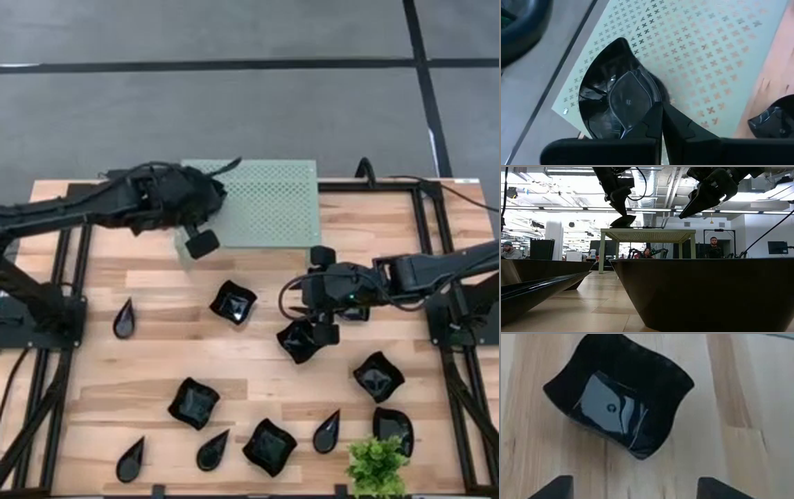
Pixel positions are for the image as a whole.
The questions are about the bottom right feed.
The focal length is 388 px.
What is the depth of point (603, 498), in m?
0.269
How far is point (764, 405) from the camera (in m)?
0.344
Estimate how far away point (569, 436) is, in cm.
28.5
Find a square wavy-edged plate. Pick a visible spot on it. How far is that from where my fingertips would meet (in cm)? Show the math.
Where the fingertips would meet: at (637, 496), depth ≈ 10.9 cm
Square wavy-edged plate: at (621, 389), depth ≈ 31.5 cm
Ahead = object depth - fingertip depth = 31.5 - 10.9 = 20.6 cm
Right of the fingertips ≈ 0.7 cm
Down from the fingertips ≈ -5.1 cm
Straight-line distance = √(ahead² + right² + down²) = √(20.6² + 0.7² + (-5.1)²) = 21.2 cm
